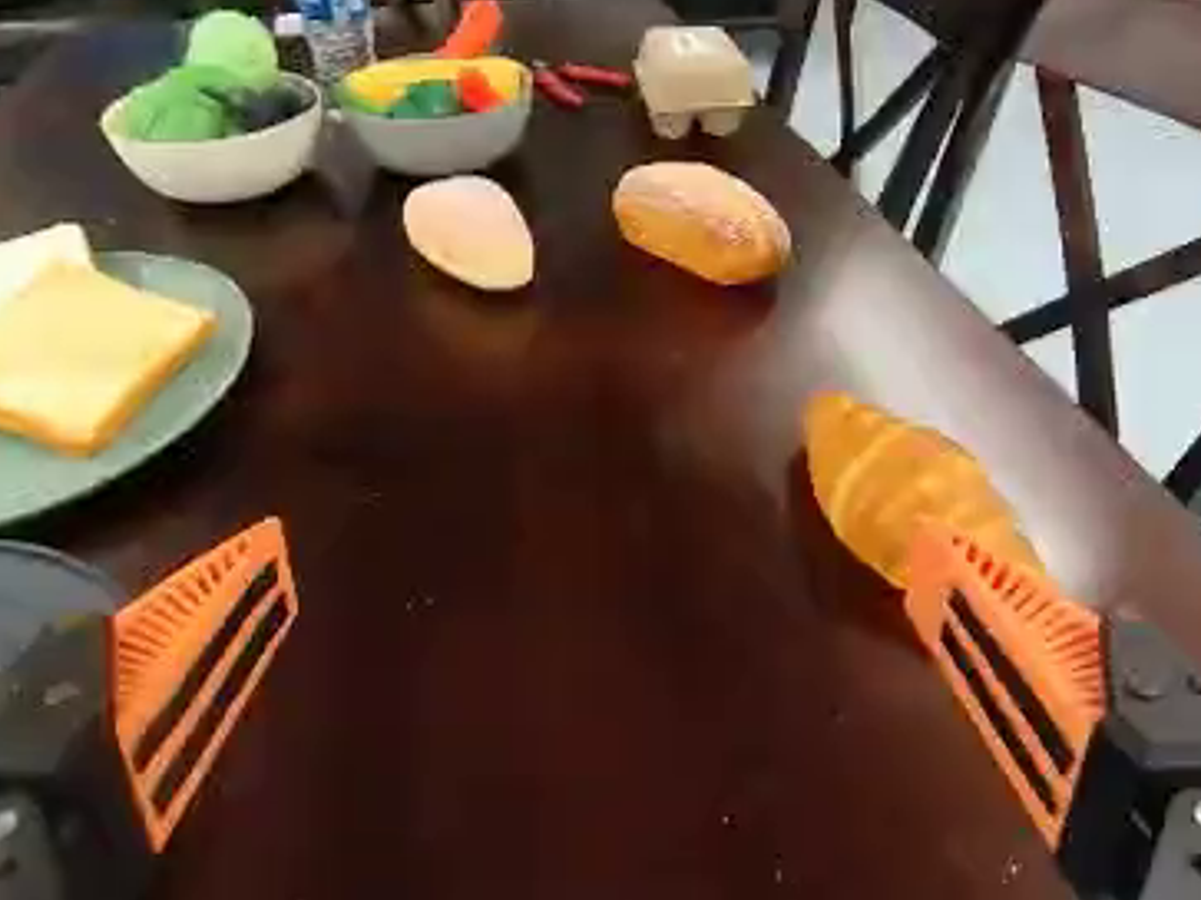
What width must the gripper clear to close on the bread roll seen at (689, 216)?
Answer:
66 millimeters
Find the distance between the golden croissant seen at (881, 468) and the camera.
Answer:
349 millimeters
How long is the bread roll seen at (689, 216), measured along its longest visible side?
Answer:
127 millimeters
